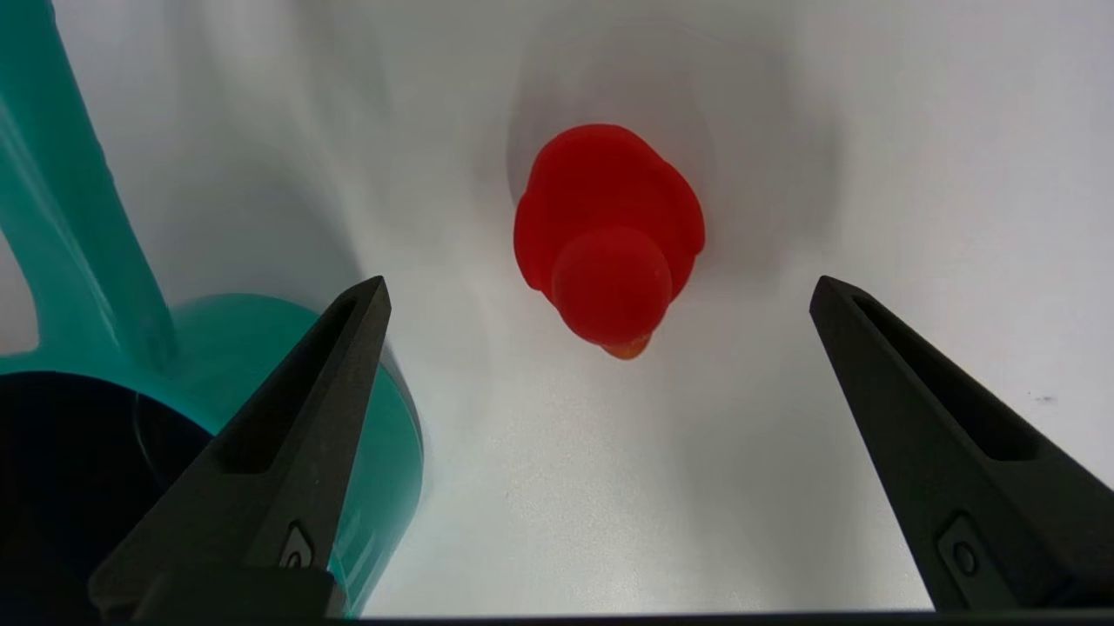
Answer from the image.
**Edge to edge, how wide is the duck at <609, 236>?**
4.5 cm

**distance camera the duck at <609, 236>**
12.2 cm

